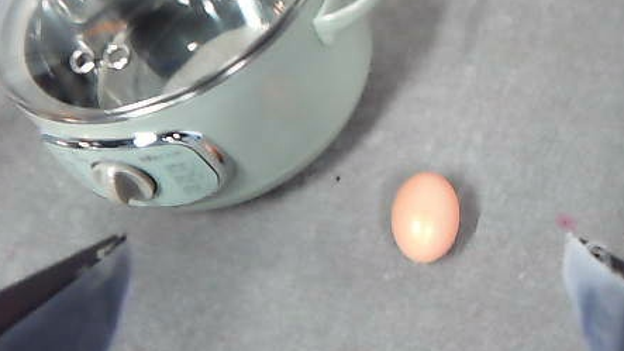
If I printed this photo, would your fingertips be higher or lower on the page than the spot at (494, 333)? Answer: higher
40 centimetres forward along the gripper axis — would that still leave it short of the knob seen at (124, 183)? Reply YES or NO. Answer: NO
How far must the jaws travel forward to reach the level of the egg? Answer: 23.0 centimetres
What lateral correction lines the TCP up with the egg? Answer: 3.9 centimetres to the right
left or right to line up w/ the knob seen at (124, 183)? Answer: left
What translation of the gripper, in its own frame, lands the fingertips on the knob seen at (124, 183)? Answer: 14.5 centimetres to the left, 9.9 centimetres down, 23.4 centimetres forward
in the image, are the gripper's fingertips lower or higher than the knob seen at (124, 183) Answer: lower
